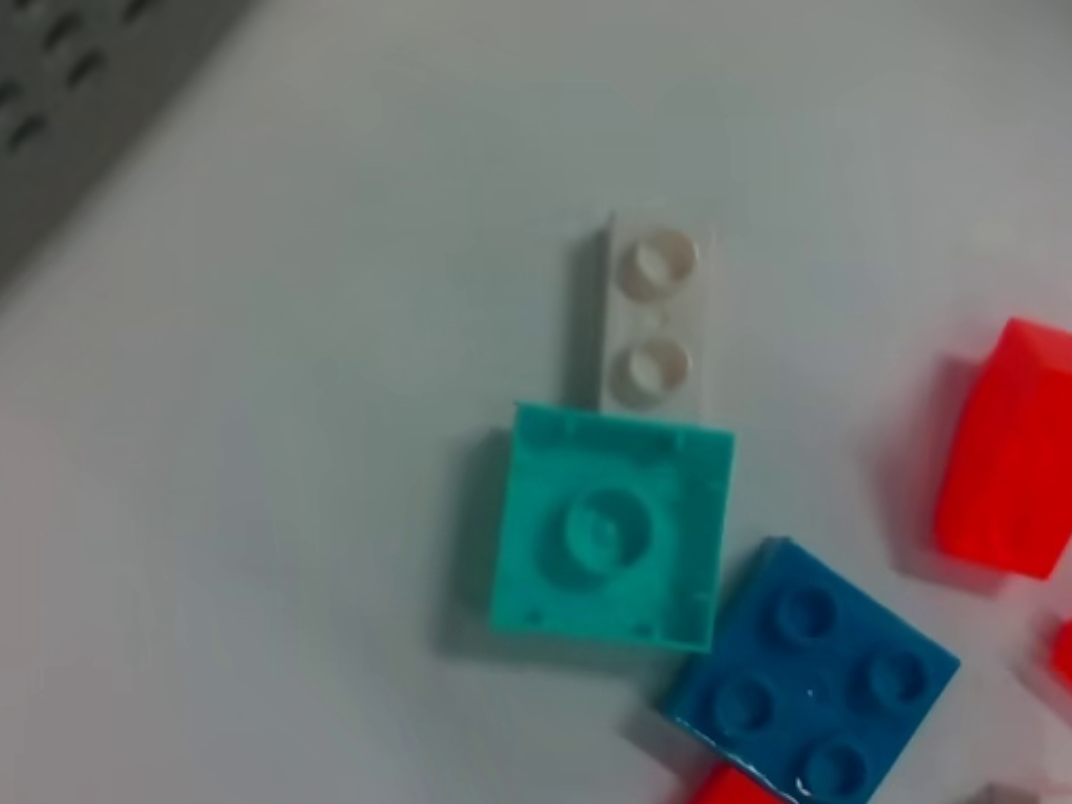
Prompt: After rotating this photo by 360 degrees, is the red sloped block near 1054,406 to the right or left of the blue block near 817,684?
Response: Right

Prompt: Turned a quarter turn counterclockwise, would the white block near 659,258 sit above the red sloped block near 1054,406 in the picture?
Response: No

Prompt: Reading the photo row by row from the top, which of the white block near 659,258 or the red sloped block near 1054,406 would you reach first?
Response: The white block

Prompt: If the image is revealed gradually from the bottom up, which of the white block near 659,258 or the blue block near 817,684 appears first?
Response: The blue block

